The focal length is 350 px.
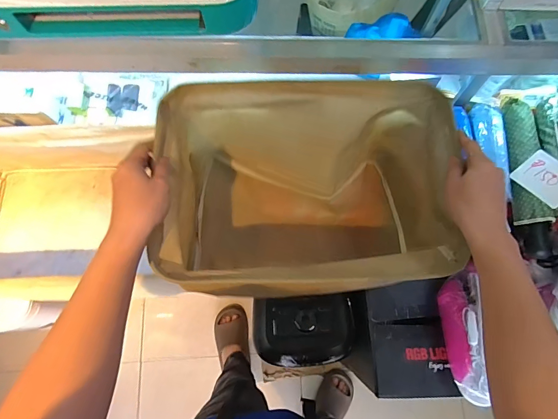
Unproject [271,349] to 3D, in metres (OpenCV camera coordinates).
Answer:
(-0.015, 0.311, 0.777)

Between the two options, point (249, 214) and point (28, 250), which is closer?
point (249, 214)

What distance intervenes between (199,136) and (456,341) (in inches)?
24.05

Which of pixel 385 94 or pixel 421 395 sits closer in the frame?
pixel 385 94

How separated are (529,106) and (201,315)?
1.234 m

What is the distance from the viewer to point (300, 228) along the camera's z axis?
68.5 centimetres

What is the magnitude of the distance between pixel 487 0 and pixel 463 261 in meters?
0.413

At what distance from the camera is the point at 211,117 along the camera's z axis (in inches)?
24.24

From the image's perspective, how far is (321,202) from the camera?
67.8 centimetres

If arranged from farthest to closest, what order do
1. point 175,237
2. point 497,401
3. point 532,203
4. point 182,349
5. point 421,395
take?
point 182,349 > point 421,395 > point 532,203 > point 175,237 > point 497,401

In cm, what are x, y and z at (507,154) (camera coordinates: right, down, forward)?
(39.4, -9.5, 57.8)

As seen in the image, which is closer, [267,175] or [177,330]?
[267,175]

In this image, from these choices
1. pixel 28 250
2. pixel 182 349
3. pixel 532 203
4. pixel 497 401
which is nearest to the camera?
pixel 497 401

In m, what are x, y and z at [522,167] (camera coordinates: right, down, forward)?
(0.416, -0.072, 0.572)

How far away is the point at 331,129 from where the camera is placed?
1.775 feet

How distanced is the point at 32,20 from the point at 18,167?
1.550 ft

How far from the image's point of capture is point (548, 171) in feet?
1.819

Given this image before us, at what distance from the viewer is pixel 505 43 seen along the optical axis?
52.2 centimetres

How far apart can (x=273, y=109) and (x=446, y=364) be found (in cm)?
59.6

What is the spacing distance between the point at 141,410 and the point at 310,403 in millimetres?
981

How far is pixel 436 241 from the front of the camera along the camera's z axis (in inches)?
20.44

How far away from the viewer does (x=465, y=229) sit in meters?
0.404

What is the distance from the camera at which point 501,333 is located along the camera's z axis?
0.347 meters
